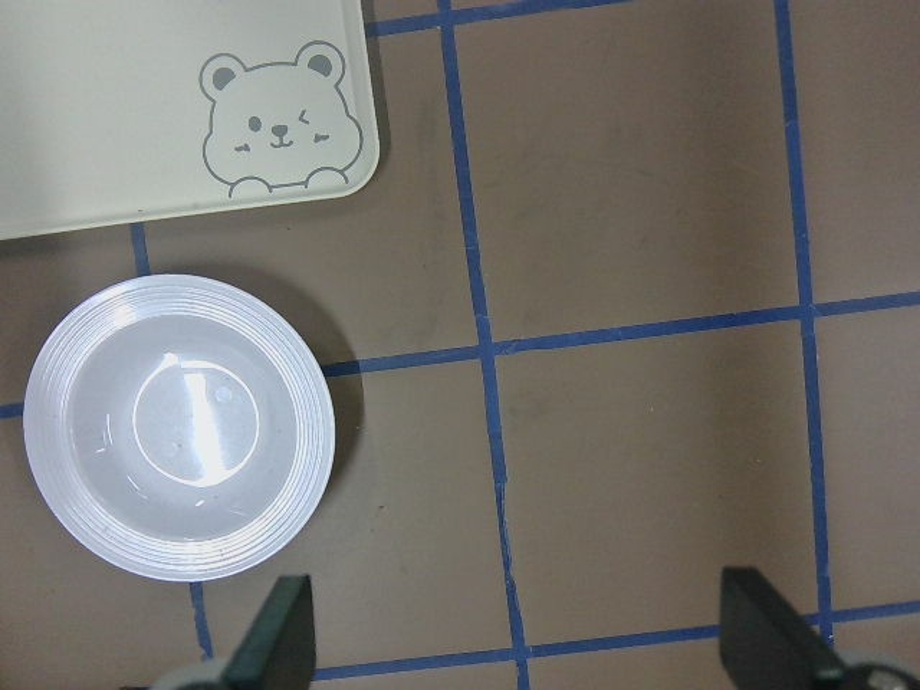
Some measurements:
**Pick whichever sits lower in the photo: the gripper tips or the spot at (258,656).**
The spot at (258,656) is lower in the photo.

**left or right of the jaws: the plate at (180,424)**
The plate at (180,424)? left.

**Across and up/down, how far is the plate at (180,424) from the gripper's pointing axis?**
You'd move 8.8 in left and 1.5 in down.

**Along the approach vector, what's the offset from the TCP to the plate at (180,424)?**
Around 13.2 in forward.

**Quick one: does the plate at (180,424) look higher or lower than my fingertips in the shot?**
The plate at (180,424) is higher in the shot.

